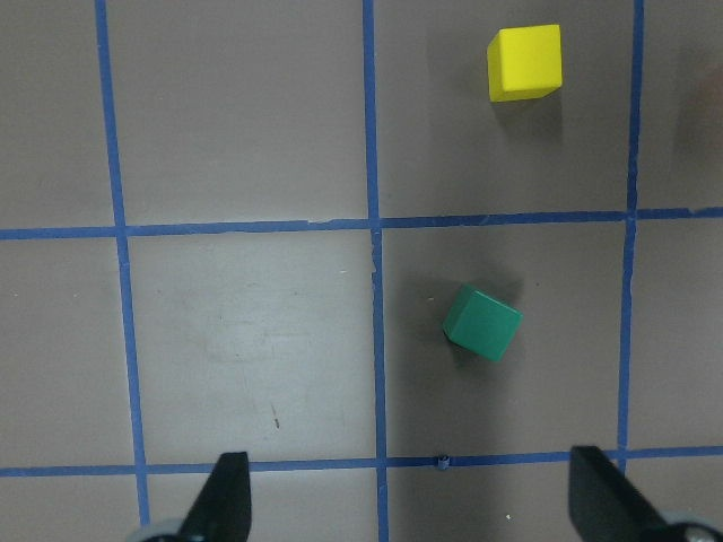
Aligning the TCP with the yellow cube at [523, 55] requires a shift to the right.
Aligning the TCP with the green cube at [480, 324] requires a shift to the right.
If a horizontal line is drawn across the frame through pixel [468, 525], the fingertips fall above it.
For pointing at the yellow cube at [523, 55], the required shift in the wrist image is up.
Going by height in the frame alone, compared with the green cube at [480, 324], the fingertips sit lower.
